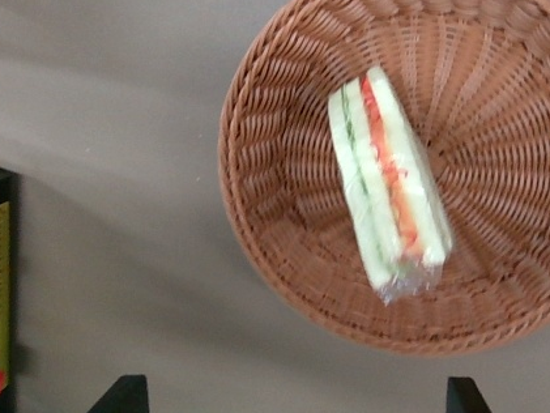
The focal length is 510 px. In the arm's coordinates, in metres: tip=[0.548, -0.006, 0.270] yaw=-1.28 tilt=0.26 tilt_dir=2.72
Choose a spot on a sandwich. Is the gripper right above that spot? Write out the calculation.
Sandwich: pixel (387, 182)
Spot straight below the gripper: (363, 211)
Gap right in the picture ≈ 0.014 m
Gap up in the picture ≈ 0.018 m
Picture right, in the arm's axes = (cos(yaw), sin(yaw)) = (cos(-1.28), sin(-1.28)) = (0.287, -0.958)
Picture up, in the arm's axes = (-sin(yaw), cos(yaw)) = (0.958, 0.287)
Move = gap right · picture right + gap up · picture up = 0.014 · (0.287, -0.958) + 0.018 · (0.958, 0.287) = (0.021, -0.008) m
New position = tip + move = (0.548, -0.006) + (0.021, -0.008) = (0.569, -0.014) m
Length of the move = √(0.021² + (-0.008)²) = 0.022 m
Lined up (within 0.02 m)? 0.022 ≥ 0.02, so no
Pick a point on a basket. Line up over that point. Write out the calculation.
Basket: pixel (546, 71)
Spot straight below the gripper: (363, 211)
Gap right in the picture ≈ 0.118 m
Gap up in the picture ≈ 0.080 m
Picture right, in the arm's axes = (cos(yaw), sin(yaw)) = (cos(-1.28), sin(-1.28)) = (0.287, -0.958)
Picture up, in the arm's axes = (-sin(yaw), cos(yaw)) = (0.958, 0.287)
Move = gap right · picture right + gap up · picture up = 0.118 · (0.287, -0.958) + 0.080 · (0.958, 0.287) = (0.111, -0.090) m
New position = tip + move = (0.548, -0.006) + (0.111, -0.090) = (0.659, -0.096) m
Length of the move = √(0.111² + (-0.090)²) = 0.143 m
Lined up to begin with (within 0.02 m)? 0.143 ≥ 0.02, so no
